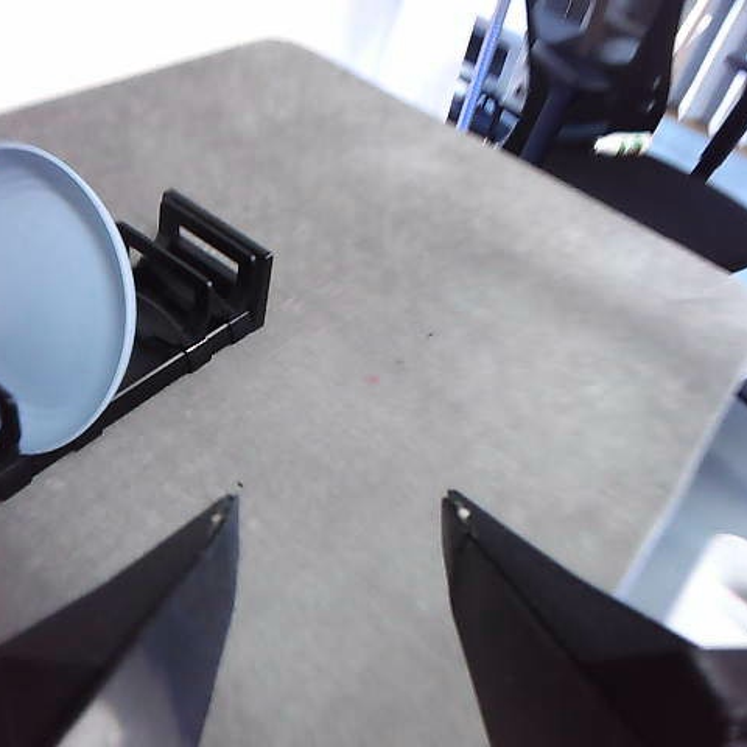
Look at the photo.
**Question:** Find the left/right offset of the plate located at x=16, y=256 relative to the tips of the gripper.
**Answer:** left by 221 millimetres

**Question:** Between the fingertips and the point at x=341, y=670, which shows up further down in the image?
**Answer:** the point at x=341, y=670

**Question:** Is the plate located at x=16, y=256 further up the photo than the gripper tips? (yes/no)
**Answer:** yes

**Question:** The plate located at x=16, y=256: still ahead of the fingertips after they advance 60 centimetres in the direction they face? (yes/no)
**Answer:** no

